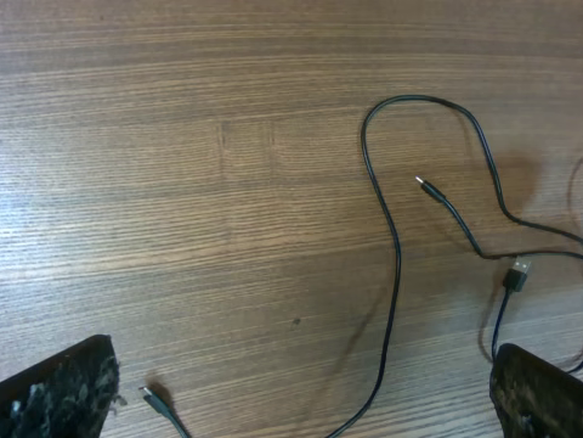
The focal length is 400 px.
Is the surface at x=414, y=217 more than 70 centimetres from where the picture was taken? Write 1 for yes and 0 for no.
0
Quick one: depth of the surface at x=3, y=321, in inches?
Close to 10.0 inches.
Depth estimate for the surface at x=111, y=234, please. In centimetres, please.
Roughly 26.9 centimetres from the viewpoint.
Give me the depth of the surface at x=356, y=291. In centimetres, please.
Depth: 30.1 centimetres.
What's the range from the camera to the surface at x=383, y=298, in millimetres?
305 millimetres, roughly.
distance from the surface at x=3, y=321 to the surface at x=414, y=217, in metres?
They're about 0.295 metres apart.
